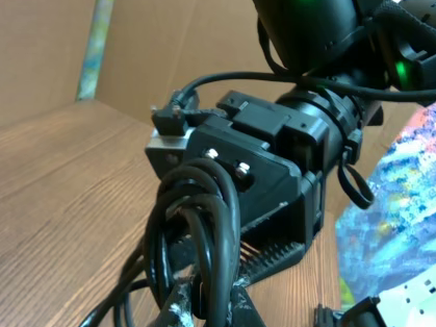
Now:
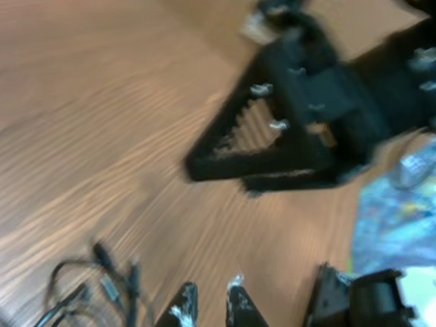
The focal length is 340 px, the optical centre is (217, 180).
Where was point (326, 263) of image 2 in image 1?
[319, 306]
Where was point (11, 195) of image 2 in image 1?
out of view
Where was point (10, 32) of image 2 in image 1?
out of view
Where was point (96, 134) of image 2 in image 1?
[76, 247]
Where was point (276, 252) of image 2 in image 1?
[270, 308]
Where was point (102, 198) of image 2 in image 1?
[94, 305]
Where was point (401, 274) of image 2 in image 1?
[376, 298]
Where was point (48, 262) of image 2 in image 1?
out of view
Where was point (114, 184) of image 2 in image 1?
[103, 289]
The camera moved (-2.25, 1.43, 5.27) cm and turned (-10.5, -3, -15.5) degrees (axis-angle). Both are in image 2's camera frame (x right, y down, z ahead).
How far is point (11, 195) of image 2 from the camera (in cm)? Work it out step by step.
In image 1: out of view, so can't triangulate
Estimated depth ~ 38.4 cm
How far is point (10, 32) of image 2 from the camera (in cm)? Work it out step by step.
In image 1: out of view, so can't triangulate
Estimated depth ~ 53.6 cm
